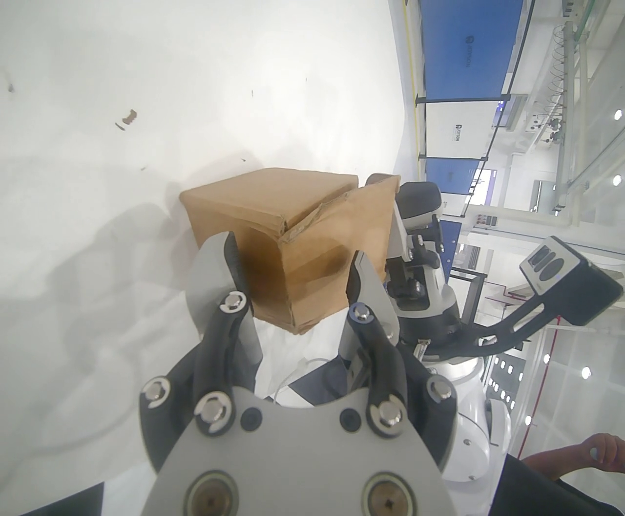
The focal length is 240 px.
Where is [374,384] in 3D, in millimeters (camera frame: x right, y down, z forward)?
(21, 37, 67)

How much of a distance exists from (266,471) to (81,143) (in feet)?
0.454

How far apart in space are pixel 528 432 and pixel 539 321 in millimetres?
7243

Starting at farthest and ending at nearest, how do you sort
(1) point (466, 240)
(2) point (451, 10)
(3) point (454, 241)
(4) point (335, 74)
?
(1) point (466, 240), (2) point (451, 10), (3) point (454, 241), (4) point (335, 74)

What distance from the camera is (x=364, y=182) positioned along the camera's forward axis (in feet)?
1.355

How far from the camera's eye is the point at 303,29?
0.196 meters

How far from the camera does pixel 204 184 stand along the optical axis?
0.152 metres

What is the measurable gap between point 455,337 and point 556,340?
23.461 ft

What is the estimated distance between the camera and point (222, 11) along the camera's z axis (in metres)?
0.132

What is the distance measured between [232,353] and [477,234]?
22.004 feet

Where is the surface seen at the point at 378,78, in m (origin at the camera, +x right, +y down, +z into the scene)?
(0.121, -0.292, 0.369)

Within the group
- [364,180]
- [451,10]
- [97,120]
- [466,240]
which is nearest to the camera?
[97,120]

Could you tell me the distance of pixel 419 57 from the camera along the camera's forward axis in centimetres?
275.1

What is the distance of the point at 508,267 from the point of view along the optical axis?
5.366 m

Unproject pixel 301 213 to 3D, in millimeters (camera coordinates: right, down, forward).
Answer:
(-1, -21, 109)

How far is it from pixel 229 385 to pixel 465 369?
20.7cm

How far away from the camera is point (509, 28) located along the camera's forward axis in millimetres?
2010

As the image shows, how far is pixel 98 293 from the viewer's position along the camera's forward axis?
0.113 m

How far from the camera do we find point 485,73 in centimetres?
256.0

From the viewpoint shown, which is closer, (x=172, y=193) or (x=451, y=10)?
(x=172, y=193)

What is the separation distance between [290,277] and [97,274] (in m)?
0.096

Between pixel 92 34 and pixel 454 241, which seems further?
pixel 454 241

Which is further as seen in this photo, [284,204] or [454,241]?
[454,241]
